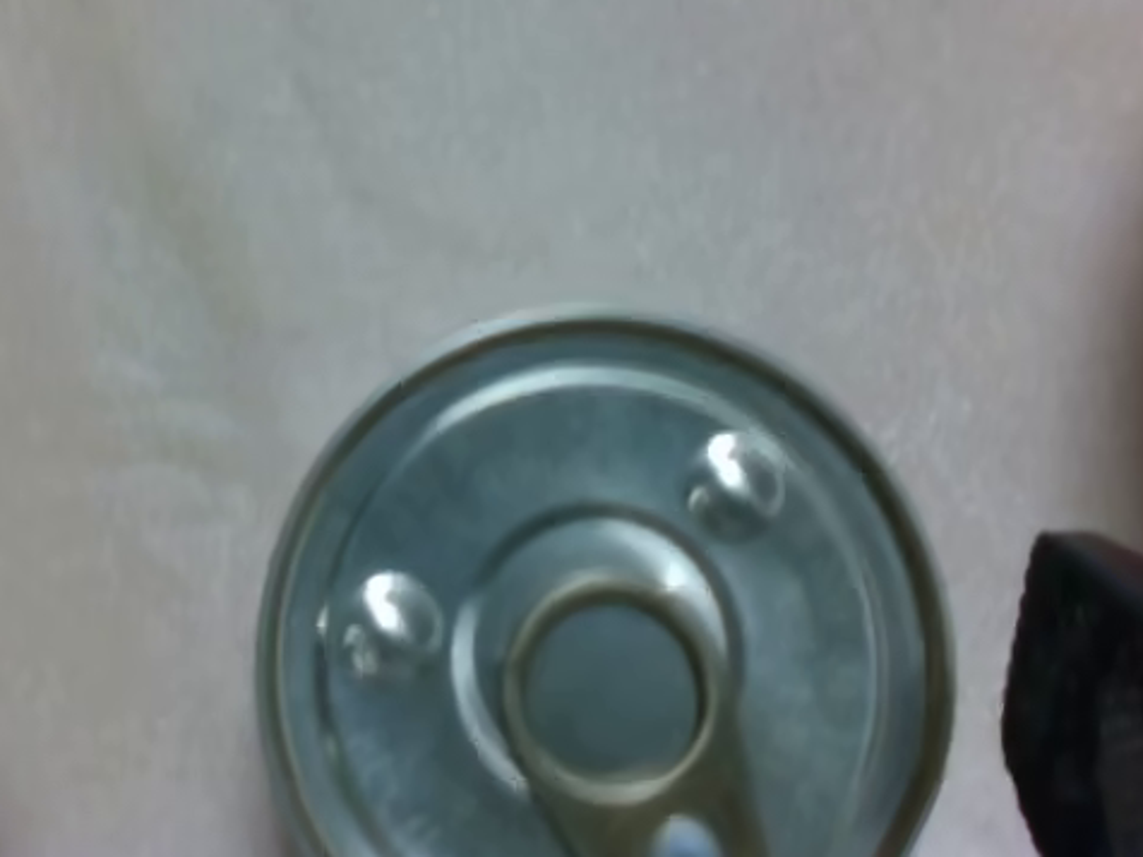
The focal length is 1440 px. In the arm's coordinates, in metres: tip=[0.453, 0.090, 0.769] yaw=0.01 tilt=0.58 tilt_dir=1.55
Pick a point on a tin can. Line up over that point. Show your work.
Tin can: pixel (606, 596)
Going straight down, the gripper lands at: (442, 650)
Offset right in the image ≈ 0.015 m
Offset up in the image ≈ 0.005 m
Image right, in the arm's axes = (cos(yaw), sin(yaw)) = (cos(0.01), sin(0.01)) = (1.000, 0.010)
Image up, in the arm's axes = (-sin(yaw), cos(yaw)) = (-0.010, 1.000)
Move = offset right · image right + offset up · image up = 0.015 · (1.000, 0.010) + 0.005 · (-0.010, 1.000) = (0.015, 0.005) m
Goal = tip + move = (0.453, 0.090) + (0.015, 0.005) = (0.468, 0.095) m
Length of the move = √(0.015² + 0.005²) = 0.016 m
Lined up already (within 0.02 m)? 0.016 < 0.02, so yes
